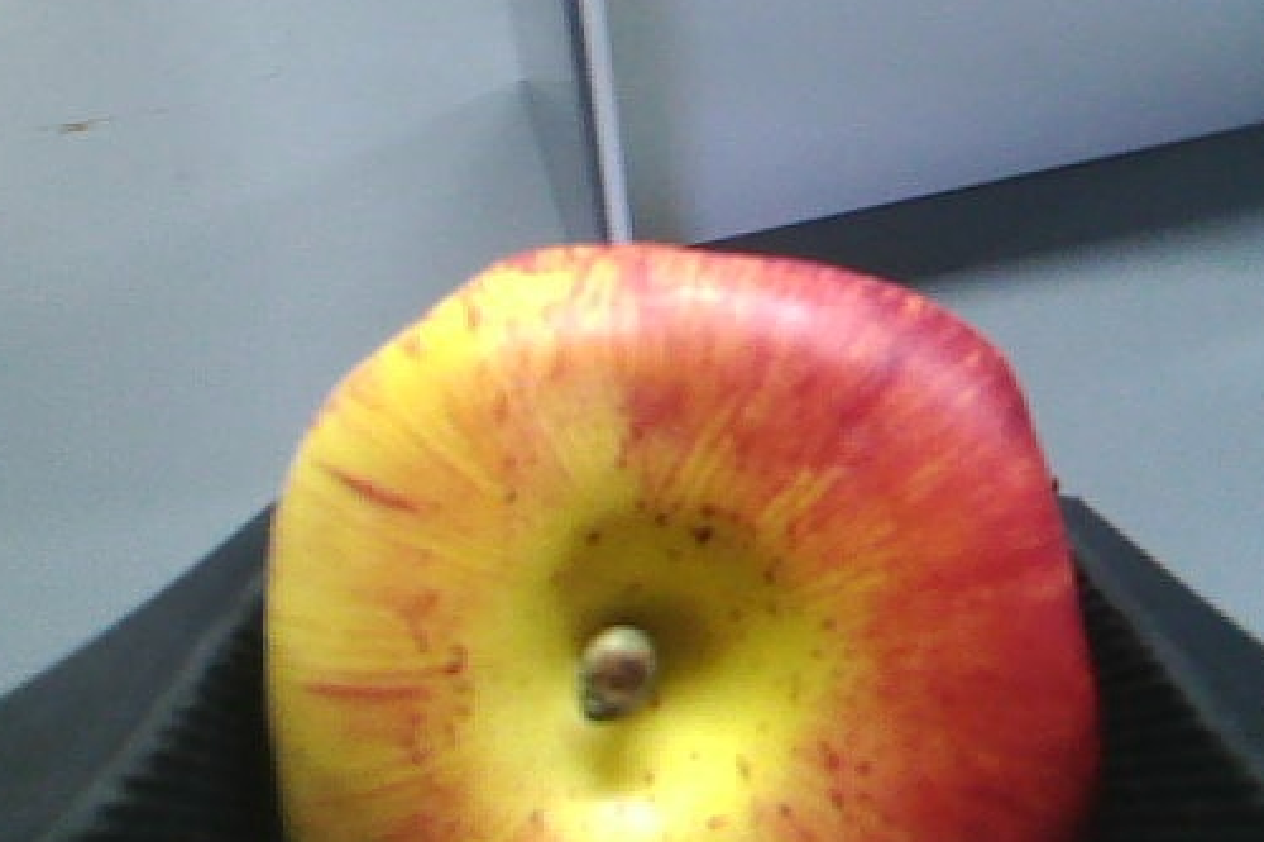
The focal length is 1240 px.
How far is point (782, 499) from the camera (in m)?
0.094
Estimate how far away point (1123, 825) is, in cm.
9.2
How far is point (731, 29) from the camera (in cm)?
153.8
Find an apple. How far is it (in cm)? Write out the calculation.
Pixel: (676, 590)
Endpoints: (269, 577), (1073, 577)
Apparent span = 1073 - 269 = 804 px
Real span: about 6.1 cm
Depth = focal length * real span / apparent span = 1240 * 6.1 / 804 = 9.4 cm
